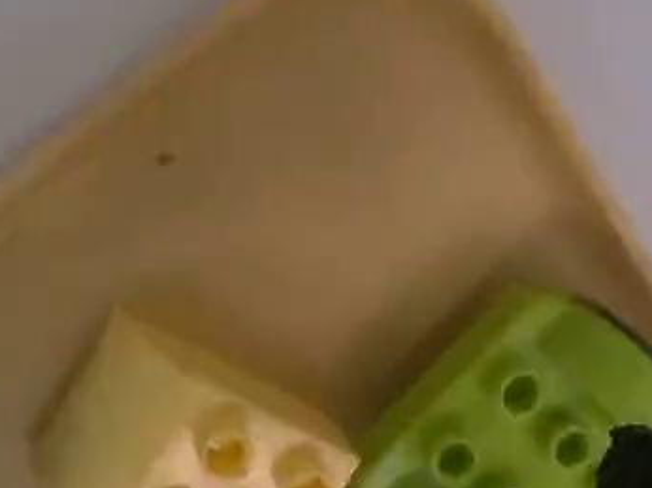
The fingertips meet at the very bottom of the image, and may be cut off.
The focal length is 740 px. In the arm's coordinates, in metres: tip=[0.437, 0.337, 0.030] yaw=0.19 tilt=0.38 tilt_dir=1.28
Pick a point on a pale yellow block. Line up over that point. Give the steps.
Pale yellow block: at (195, 460)
Where the gripper would land: (216, 385)
Offset right in the image ≈ -0.004 m
Offset up in the image ≈ -0.012 m
Image right, in the arm's axes = (cos(yaw), sin(yaw)) = (cos(0.19), sin(0.19)) = (0.982, 0.189)
Image up, in the arm's axes = (-sin(yaw), cos(yaw)) = (-0.189, 0.982)
Move = offset right × image right + offset up × image up = -0.004 × (0.982, 0.189) + (-0.012) × (-0.189, 0.982) = (-0.002, -0.013) m
Goal = tip + move = (0.437, 0.337) + (-0.002, -0.013) = (0.435, 0.324) m
Length of the move = √((-0.002)² + (-0.013)²) = 0.013 m
Lined up to begin with (within 0.02 m)? 0.013 < 0.02, so yes
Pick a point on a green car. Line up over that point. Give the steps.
Green car: at (513, 451)
Where the gripper would land: (216, 385)
Offset right in the image ≈ 0.054 m
Offset up in the image ≈ -0.015 m
Image right, in the arm's axes = (cos(yaw), sin(yaw)) = (cos(0.19), sin(0.19)) = (0.982, 0.189)
Image up, in the arm's axes = (-sin(yaw), cos(yaw)) = (-0.189, 0.982)
Move = offset right × image right + offset up × image up = 0.054 × (0.982, 0.189) + (-0.015) × (-0.189, 0.982) = (0.056, -0.005) m
Goal = tip + move = (0.437, 0.337) + (0.056, -0.005) = (0.493, 0.332) m
Length of the move = √(0.056² + (-0.005)²) = 0.056 m
Lined up to begin with (within 0.02 m)? 0.056 ≥ 0.02, so no
